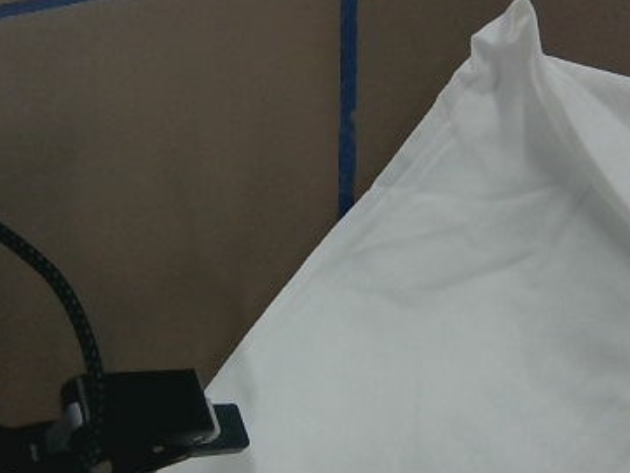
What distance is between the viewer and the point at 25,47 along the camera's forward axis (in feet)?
1.783

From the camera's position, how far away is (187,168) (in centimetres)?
47.3

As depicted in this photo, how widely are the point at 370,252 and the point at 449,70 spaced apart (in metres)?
0.102

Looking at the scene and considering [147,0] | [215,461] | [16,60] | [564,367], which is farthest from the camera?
[16,60]

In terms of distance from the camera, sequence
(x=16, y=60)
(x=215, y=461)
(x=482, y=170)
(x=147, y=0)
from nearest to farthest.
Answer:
(x=482, y=170)
(x=215, y=461)
(x=147, y=0)
(x=16, y=60)

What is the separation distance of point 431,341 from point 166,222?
0.175 m

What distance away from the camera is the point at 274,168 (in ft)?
1.468

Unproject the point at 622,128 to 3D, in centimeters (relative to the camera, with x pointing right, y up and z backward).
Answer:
(14.3, 5.0, -36.6)

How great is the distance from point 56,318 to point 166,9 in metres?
0.200

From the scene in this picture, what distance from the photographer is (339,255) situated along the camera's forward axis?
418 millimetres

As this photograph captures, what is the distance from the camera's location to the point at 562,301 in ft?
1.213

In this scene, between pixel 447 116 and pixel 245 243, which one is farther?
pixel 245 243

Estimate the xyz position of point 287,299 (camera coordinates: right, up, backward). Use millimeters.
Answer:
(-14, -32, -426)

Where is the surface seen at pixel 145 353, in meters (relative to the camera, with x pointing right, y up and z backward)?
(-0.096, -0.066, -0.471)

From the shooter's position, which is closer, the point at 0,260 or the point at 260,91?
the point at 260,91

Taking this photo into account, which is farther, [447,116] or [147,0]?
[147,0]

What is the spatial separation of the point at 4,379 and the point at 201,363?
0.142m

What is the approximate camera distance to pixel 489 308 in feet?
1.259

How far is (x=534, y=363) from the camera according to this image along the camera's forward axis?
37.1 cm

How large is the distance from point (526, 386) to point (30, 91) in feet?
1.204

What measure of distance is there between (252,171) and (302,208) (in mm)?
40

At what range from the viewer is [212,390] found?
429 millimetres

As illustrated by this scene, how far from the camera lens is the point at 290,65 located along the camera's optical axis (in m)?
0.450
